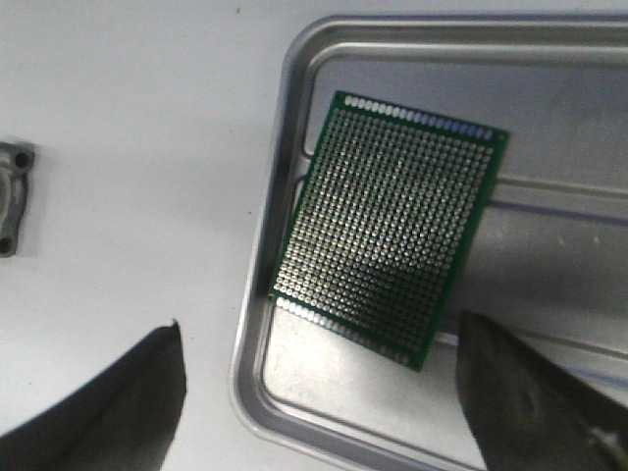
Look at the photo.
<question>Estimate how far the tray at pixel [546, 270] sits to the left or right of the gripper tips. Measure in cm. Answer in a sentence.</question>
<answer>Centering the tool tip on the tray at pixel [546, 270] calls for a sideways translation of 6.5 centimetres right.</answer>
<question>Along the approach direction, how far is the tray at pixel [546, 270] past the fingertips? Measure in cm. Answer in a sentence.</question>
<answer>The axial distance from the jaws to the tray at pixel [546, 270] is 2.6 centimetres.</answer>
